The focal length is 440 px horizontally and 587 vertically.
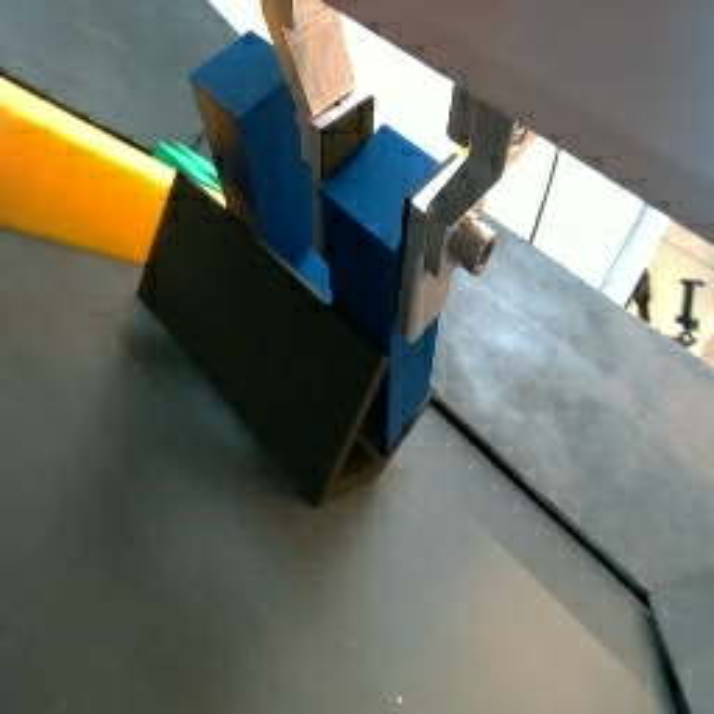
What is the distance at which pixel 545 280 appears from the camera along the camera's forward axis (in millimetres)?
438

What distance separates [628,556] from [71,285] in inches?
14.47

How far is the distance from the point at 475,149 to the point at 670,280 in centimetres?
123.1

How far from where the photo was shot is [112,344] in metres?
0.161

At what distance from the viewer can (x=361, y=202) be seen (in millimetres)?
126

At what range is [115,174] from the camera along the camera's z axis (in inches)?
8.03

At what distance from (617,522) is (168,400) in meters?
0.326

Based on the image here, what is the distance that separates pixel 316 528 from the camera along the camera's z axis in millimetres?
148

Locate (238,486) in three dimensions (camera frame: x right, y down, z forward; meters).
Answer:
(-0.035, 0.031, 0.141)

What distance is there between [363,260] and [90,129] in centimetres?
16.2

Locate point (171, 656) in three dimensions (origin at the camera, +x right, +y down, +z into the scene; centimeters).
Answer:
(-3.5, 4.4, 8.6)

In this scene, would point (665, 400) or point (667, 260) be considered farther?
point (667, 260)

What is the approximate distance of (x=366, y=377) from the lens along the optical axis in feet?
0.490

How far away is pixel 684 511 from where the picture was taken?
1.079 feet

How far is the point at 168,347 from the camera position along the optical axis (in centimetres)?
18.4

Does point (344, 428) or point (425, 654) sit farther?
point (344, 428)

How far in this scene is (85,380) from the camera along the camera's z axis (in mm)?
136

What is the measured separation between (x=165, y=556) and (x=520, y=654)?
131 millimetres

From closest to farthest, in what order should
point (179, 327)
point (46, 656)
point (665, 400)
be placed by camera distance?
point (46, 656)
point (179, 327)
point (665, 400)

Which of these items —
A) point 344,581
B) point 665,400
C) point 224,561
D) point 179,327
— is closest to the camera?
point 224,561

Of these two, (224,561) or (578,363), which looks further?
(578,363)

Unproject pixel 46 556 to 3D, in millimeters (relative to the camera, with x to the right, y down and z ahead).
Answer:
(-61, 30, 87)

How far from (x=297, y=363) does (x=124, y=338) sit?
6.9 cm
